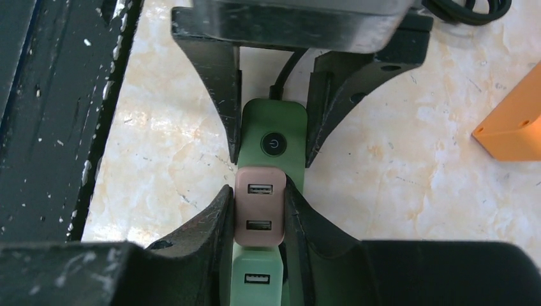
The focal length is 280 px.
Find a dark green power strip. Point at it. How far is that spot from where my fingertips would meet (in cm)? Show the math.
Where the fingertips would meet: at (263, 193), depth ≈ 14.9 cm
Dark green power strip: at (273, 141), depth ≈ 18.4 cm
Ahead = object depth - fingertip depth = 18.4 - 14.9 = 3.5 cm
Right of the fingertips ≈ 0.6 cm
Down from the fingertips ≈ -2.9 cm
Distance = √(ahead² + right² + down²) = √(3.5² + 0.6² + (-2.9)²) = 4.6 cm
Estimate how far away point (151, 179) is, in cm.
20.8
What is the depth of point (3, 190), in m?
0.194
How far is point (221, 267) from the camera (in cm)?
8.2
